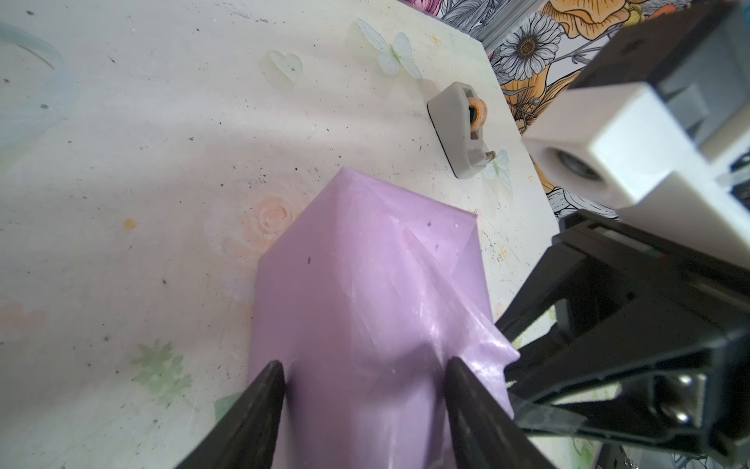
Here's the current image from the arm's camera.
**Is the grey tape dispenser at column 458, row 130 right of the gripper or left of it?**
That's right.

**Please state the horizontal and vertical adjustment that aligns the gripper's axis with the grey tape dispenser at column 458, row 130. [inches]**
Go 5.2 inches to the right and 1.4 inches up.

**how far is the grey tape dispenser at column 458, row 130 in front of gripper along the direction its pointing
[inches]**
12.4 inches in the pointing direction.

